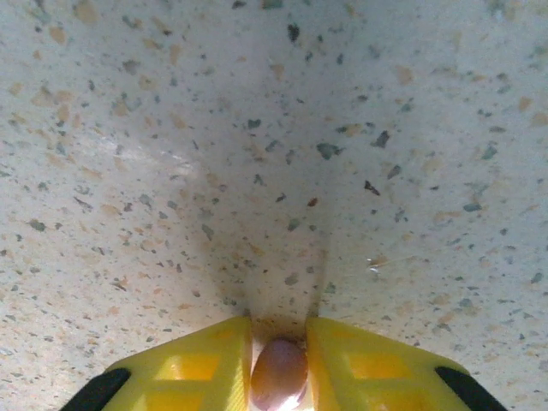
From the viewpoint of this photo, the spot at (259,306) is 3 inches away.
Looking at the spot at (159,119) and the spot at (58,337), the one further back is the spot at (58,337).
Along the camera's viewing axis, the spot at (396,347) is 3 inches out.
Of the spot at (431,181) and the spot at (127,348), nearest the camera position is the spot at (431,181).
The z-distance from the camera to the spot at (294,293) is 3 inches.
The distance of the spot at (159,119) from the spot at (294,293) is about 2 inches.
A straight line from the spot at (259,306) to the spot at (58,337) would be 3 inches long.
